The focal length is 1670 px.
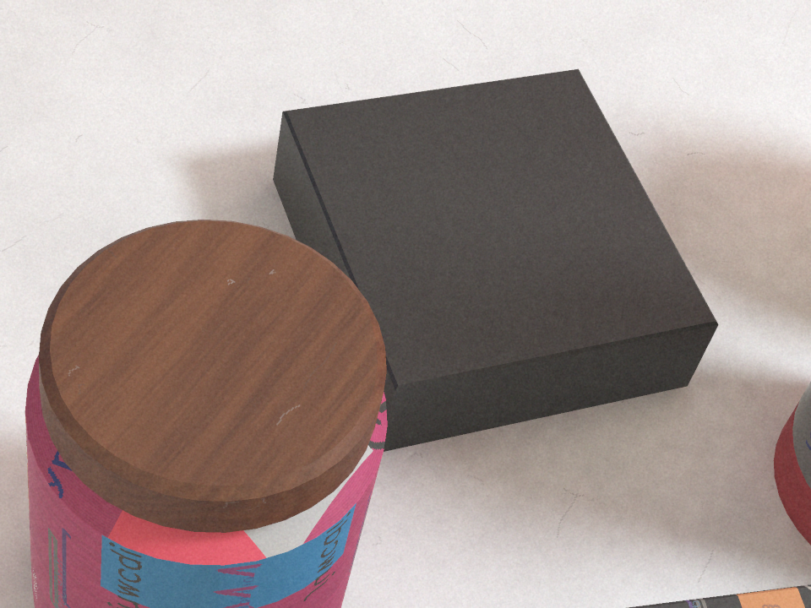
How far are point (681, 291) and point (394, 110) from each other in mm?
91

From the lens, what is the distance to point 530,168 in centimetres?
44.5

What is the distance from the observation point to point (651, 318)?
42.0 cm

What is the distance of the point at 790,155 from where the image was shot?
0.505 meters

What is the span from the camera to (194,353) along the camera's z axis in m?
0.310

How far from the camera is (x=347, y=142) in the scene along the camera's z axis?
0.440 metres

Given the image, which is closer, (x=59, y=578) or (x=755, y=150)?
(x=59, y=578)

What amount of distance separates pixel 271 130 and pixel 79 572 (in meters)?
0.187

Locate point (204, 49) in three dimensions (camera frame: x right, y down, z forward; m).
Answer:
(-0.059, -0.075, 0.494)

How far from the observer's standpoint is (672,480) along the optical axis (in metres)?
0.426

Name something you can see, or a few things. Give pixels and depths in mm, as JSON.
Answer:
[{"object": "box", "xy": [494, 251], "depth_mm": 425}]

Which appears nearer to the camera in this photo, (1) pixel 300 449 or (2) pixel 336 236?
(1) pixel 300 449

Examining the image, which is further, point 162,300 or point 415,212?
point 415,212

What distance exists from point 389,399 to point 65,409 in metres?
0.117

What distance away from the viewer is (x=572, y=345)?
0.410 m

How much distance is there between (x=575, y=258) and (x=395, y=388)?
64 mm

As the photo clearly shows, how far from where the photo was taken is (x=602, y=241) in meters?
0.433

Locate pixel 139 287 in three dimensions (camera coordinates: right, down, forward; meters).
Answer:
(-0.050, -0.003, 0.317)
